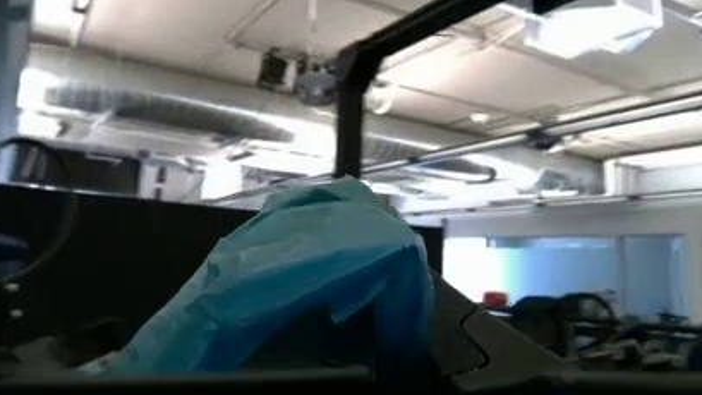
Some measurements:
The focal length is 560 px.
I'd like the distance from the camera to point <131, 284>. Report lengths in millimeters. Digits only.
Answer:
2275
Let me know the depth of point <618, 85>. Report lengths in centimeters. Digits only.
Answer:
384.9
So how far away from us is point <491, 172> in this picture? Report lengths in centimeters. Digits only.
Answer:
487.8
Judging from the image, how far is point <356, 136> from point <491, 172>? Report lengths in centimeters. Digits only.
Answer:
427.5
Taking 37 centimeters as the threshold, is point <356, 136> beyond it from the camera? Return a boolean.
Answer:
True
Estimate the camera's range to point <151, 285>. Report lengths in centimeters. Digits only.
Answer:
230.9
